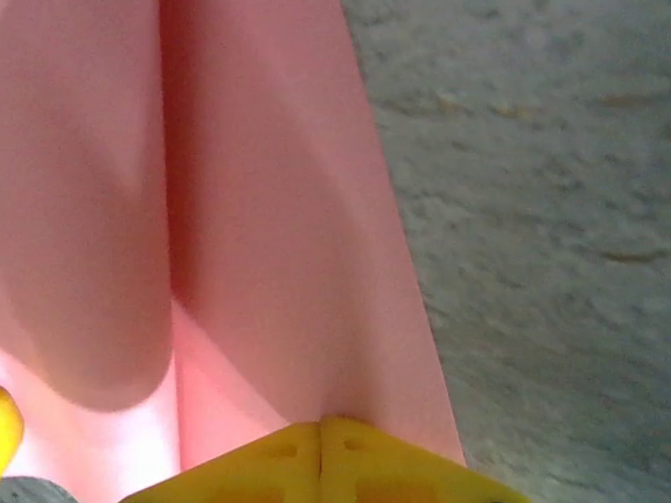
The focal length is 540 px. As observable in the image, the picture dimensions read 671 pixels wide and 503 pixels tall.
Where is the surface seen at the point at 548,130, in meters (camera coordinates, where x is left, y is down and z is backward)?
(-0.023, -0.013, -0.059)

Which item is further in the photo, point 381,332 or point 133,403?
point 133,403

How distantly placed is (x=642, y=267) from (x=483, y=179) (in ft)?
0.065

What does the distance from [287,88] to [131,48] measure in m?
0.032

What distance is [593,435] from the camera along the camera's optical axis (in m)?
0.068

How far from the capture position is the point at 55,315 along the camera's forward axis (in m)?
0.098

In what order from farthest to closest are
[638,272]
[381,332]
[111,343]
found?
[111,343] → [381,332] → [638,272]

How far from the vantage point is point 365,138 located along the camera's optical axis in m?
0.072

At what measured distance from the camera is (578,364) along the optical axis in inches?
2.61

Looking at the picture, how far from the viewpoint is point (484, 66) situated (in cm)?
6.1

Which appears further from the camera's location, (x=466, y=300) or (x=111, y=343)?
(x=111, y=343)

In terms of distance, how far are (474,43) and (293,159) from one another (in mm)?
30

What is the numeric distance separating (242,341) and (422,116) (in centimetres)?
5.2

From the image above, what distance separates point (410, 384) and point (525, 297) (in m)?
0.023

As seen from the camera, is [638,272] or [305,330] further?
[305,330]

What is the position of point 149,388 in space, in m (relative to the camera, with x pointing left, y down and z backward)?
(0.038, 0.028, -0.108)

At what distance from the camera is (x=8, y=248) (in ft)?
0.318

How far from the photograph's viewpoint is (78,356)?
10.1 cm

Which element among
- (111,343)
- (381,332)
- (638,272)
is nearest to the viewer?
(638,272)

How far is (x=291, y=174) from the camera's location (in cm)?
7.9

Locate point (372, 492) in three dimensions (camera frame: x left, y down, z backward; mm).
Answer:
(-5, 32, -72)

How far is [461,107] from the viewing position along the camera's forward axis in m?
0.064

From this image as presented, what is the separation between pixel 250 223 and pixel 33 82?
5.8cm
